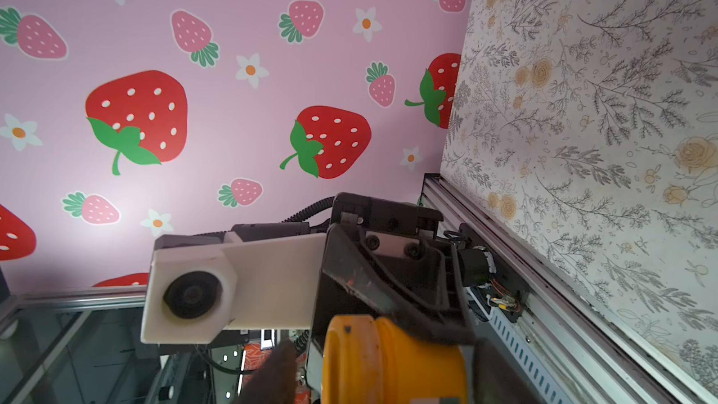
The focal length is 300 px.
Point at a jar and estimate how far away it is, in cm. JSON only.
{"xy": [394, 389], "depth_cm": 8.3}
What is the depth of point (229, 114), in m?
0.637
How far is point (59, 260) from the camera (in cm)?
65.4
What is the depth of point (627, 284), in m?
0.334
